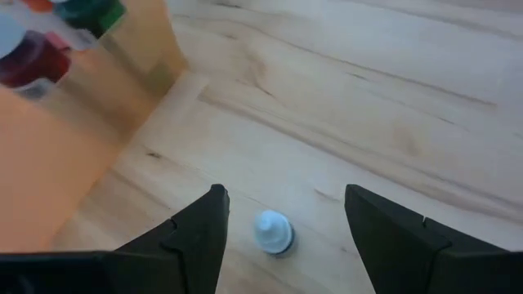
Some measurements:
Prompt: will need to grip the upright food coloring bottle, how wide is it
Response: About 1.7 centimetres.

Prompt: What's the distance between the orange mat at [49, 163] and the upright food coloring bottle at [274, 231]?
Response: Estimated: 13.9 centimetres.

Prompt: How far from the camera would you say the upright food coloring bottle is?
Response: Around 10.7 centimetres.

